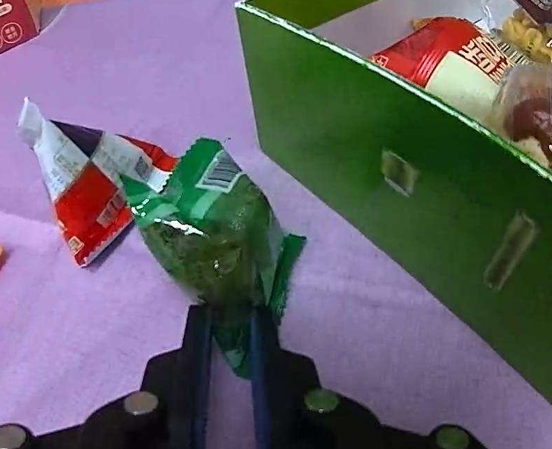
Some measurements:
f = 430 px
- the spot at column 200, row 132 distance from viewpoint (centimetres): 19.2
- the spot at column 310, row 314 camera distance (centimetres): 13.4
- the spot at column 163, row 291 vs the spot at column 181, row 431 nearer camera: spot at column 181, row 431
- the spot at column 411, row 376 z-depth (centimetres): 11.8
